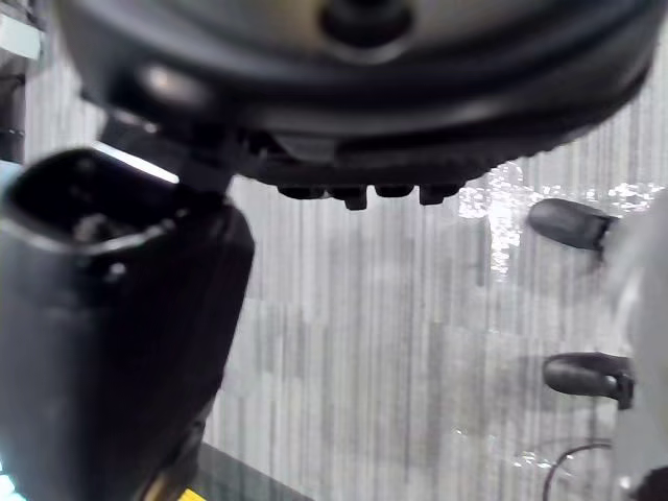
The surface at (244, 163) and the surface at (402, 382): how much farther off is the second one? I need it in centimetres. roughly 62.8 centimeters
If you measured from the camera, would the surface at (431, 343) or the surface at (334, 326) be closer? the surface at (431, 343)
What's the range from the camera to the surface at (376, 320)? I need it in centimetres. roughly 70.0 centimeters
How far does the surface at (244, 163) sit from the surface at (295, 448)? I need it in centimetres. roughly 92.5 centimeters
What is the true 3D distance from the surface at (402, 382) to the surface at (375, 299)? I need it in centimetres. roughly 18.6 centimeters
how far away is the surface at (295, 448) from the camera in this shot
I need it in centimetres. roughly 81.7 centimeters
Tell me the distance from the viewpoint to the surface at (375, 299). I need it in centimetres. roughly 69.8 centimeters
